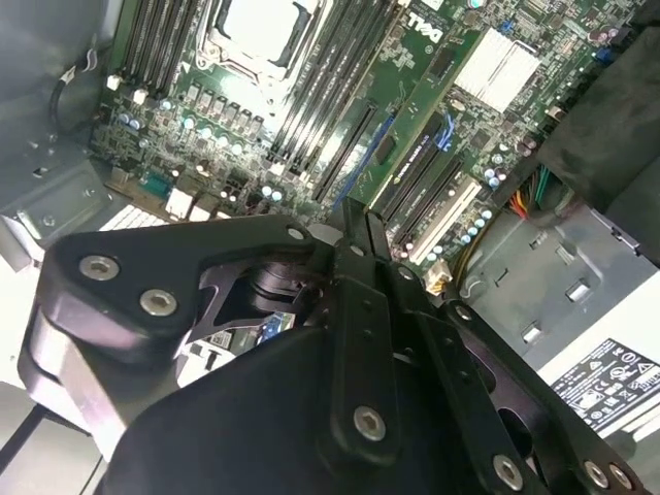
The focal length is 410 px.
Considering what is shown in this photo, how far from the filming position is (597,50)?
0.917 ft

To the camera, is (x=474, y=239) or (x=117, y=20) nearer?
(x=117, y=20)

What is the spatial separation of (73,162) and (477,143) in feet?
0.975

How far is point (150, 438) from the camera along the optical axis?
0.055 metres

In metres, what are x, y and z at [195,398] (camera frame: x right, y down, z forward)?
(-0.021, 0.024, 0.064)

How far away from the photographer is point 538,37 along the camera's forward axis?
27.8cm

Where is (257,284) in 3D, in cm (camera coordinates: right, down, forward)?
(-2.0, 1.1, 11.4)

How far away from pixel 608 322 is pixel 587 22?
201 millimetres

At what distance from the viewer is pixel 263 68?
11.55 inches

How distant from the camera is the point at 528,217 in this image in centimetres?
28.8

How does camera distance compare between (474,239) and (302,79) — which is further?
(474,239)

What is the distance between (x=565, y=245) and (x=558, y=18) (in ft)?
0.502

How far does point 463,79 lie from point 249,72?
0.154 m

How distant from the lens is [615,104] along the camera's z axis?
242 mm

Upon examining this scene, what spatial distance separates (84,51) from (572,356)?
0.365 m

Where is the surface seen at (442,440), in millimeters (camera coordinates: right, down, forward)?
(21, 36, 75)

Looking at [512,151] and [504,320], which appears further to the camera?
[512,151]

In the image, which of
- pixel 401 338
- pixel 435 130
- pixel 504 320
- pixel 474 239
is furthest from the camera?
pixel 474 239

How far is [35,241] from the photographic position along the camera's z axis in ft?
0.747

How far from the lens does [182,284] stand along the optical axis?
0.079 metres

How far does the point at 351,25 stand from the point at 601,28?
0.169 metres

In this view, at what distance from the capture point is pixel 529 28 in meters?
0.275

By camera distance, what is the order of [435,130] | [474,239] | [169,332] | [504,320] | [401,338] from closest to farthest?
1. [169,332]
2. [401,338]
3. [504,320]
4. [435,130]
5. [474,239]
